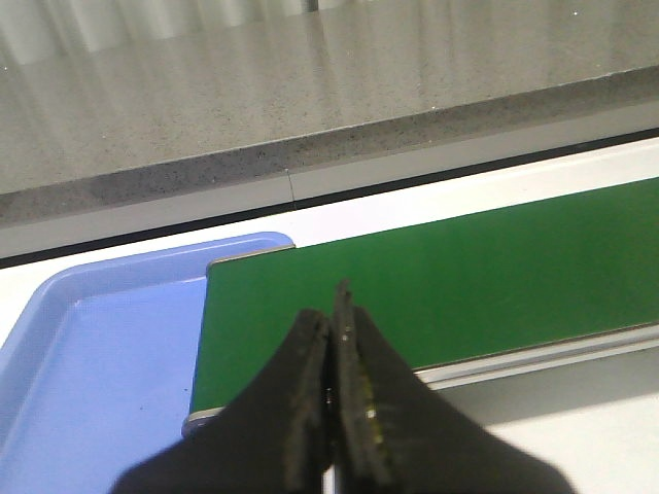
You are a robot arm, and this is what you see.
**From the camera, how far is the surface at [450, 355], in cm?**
The estimated depth of the surface at [450, 355] from the camera is 31.9 cm.

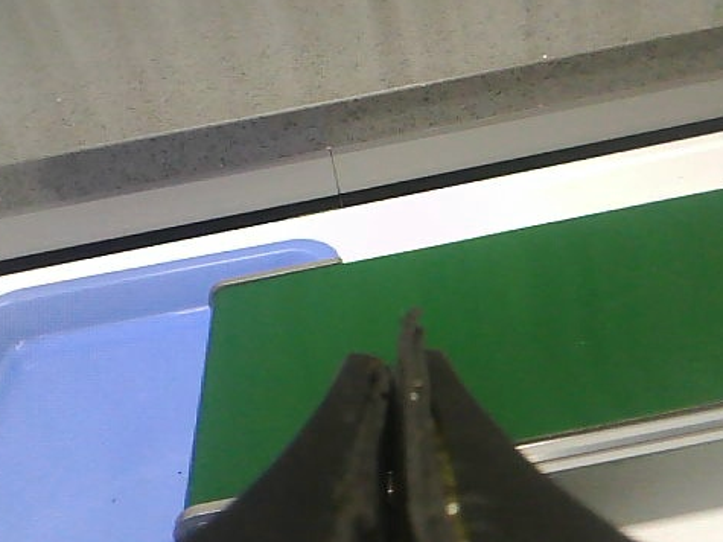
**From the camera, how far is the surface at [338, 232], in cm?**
The estimated depth of the surface at [338, 232] from the camera is 59.3 cm.

